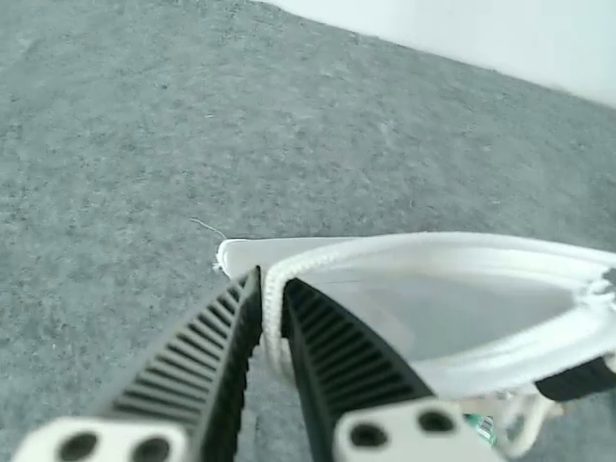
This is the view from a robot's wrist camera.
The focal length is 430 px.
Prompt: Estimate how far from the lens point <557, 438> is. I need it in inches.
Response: approx. 11.9 in

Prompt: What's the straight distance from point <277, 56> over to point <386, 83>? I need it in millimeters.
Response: approx. 115 mm

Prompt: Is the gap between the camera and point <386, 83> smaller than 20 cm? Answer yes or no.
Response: no

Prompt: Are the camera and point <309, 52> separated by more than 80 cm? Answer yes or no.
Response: no

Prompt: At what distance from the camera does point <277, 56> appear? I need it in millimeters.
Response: approx. 443 mm

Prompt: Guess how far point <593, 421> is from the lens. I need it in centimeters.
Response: approx. 31.1 cm

